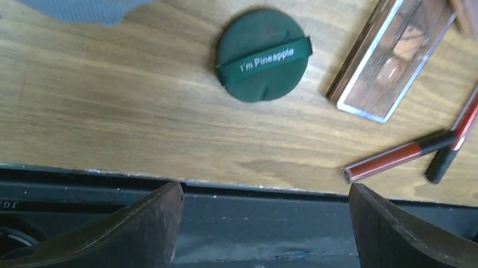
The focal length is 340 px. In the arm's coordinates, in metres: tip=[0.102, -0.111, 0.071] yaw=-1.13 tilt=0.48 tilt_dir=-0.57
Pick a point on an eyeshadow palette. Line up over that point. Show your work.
Eyeshadow palette: pixel (412, 16)
Where the gripper would land: (224, 121)
Offset right in the image ~ 0.116 m
Offset up in the image ~ 0.048 m
Image right, in the arm's axes = (cos(yaw), sin(yaw)) = (cos(-1.13), sin(-1.13)) = (0.427, -0.904)
Image up, in the arm's axes = (-sin(yaw), cos(yaw)) = (0.904, 0.427)
Move = offset right * image right + offset up * image up = 0.116 * (0.427, -0.904) + 0.048 * (0.904, 0.427) = (0.093, -0.084) m
New position = tip + move = (0.102, -0.111) + (0.093, -0.084) = (0.195, -0.195) m
Length of the move = sqrt(0.093**2 + (-0.084)**2) = 0.125 m
Already lined up (within 0.02 m)? 0.125 >= 0.02, so no
